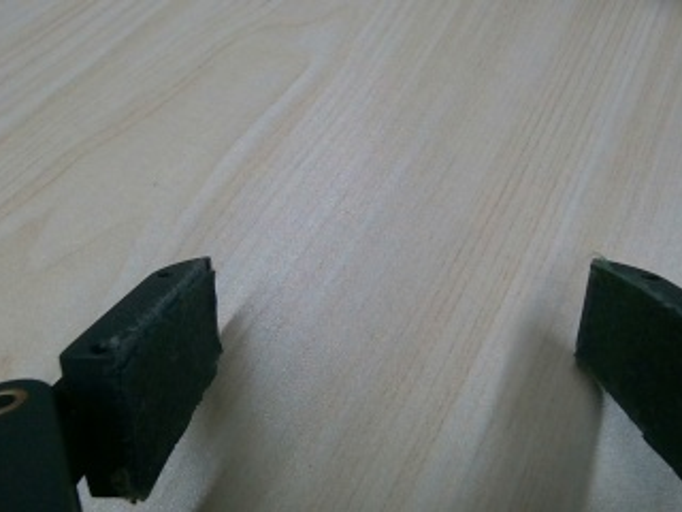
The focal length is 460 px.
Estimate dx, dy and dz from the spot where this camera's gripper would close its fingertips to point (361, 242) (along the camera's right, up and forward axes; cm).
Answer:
(-0.9, 1.1, 0.3)

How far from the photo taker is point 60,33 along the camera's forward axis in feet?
0.517

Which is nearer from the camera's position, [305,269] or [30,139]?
[305,269]

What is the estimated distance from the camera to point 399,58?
0.484 feet

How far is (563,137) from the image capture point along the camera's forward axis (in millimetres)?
130

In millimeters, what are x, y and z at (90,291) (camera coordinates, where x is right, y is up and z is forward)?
(-59, -8, 112)

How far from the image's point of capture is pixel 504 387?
3.87 inches

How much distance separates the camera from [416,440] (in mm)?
94

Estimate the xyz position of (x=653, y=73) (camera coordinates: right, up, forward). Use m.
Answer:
(0.099, 0.058, 0.142)

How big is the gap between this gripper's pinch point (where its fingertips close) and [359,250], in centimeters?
1.3

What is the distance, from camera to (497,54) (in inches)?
5.82

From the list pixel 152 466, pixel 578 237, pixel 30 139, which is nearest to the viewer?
pixel 152 466

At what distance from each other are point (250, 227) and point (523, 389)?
0.245ft

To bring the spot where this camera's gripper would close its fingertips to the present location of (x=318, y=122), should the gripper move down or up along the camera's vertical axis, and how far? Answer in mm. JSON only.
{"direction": "up", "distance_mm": 46}

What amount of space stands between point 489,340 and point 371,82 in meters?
0.086

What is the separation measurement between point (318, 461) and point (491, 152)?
0.092 m

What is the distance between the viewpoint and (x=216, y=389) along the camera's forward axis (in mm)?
100

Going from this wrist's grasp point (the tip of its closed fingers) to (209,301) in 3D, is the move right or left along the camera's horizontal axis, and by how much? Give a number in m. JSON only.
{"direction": "left", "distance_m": 0.038}

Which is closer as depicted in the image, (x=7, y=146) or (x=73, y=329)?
(x=73, y=329)

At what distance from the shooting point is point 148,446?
67 millimetres

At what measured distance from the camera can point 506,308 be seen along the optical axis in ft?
0.350

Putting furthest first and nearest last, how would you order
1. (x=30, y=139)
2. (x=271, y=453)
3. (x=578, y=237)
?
1. (x=30, y=139)
2. (x=578, y=237)
3. (x=271, y=453)

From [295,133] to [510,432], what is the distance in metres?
0.095

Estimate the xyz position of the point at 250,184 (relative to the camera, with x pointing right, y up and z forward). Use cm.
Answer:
(-2.4, 1.9, 12.5)

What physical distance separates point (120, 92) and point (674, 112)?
168 mm

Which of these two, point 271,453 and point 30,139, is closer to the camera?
point 271,453
